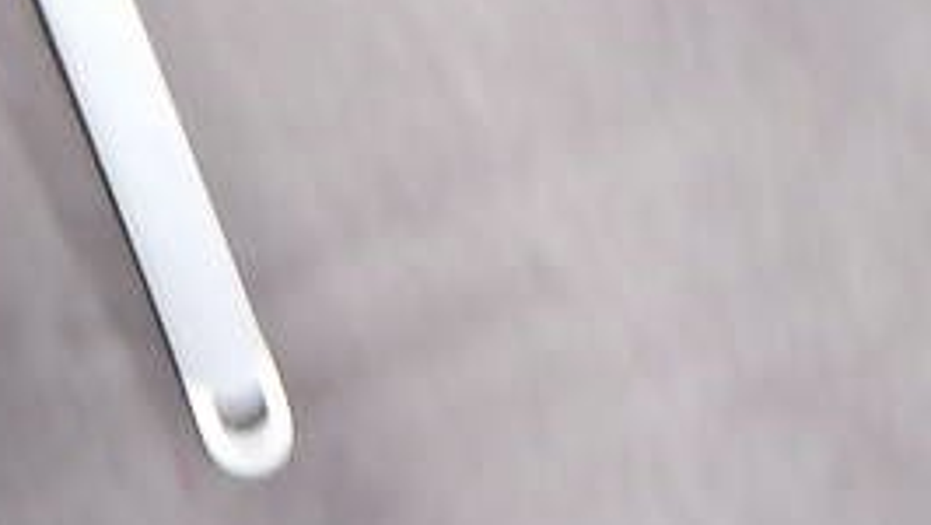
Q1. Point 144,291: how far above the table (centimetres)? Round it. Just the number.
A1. 0

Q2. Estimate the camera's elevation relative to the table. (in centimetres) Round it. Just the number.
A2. 32

